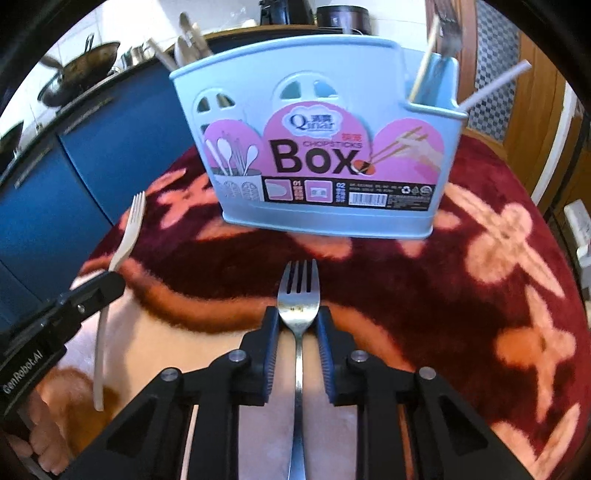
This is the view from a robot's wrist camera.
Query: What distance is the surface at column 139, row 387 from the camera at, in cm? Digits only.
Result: 10.3
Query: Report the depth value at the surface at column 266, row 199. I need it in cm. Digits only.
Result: 16.5
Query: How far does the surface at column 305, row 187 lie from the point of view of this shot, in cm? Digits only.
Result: 14.8
